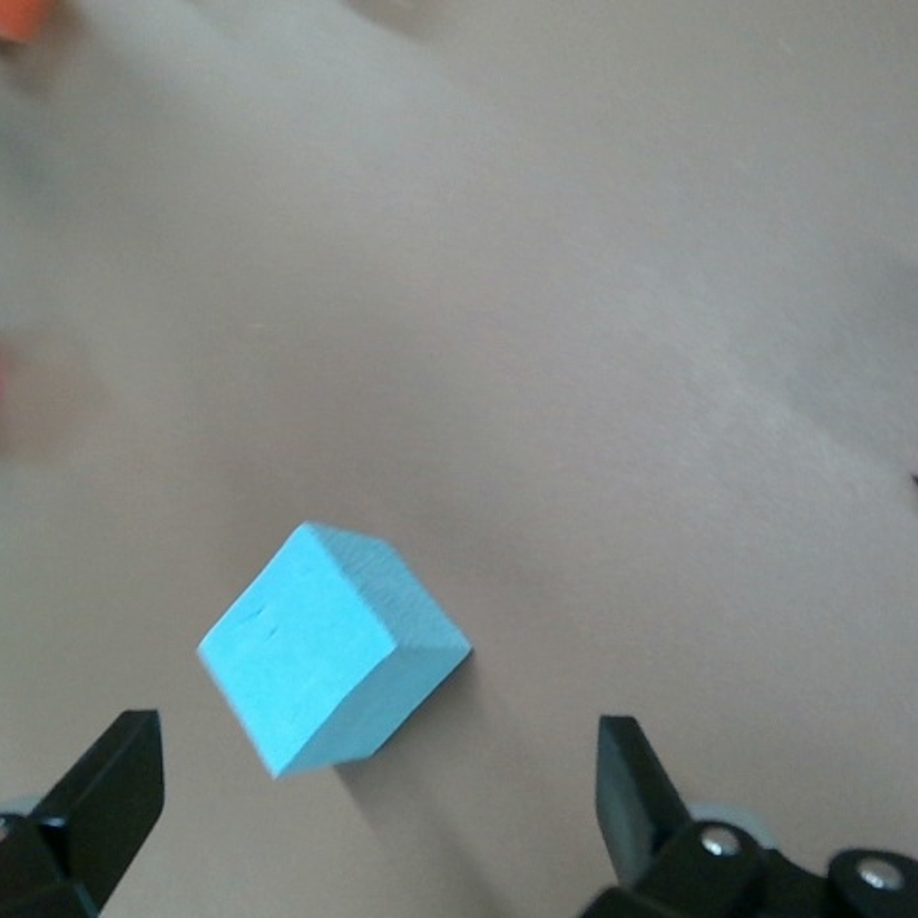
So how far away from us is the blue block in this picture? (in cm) about 24.2 cm
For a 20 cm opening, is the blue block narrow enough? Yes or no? yes
